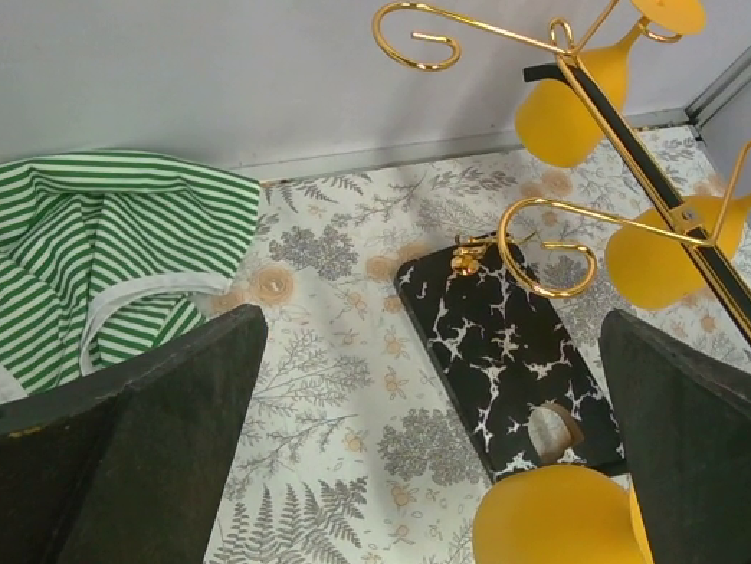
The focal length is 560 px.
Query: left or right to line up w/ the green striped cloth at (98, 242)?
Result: left
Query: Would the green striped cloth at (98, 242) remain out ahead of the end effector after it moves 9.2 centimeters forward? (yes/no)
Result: yes
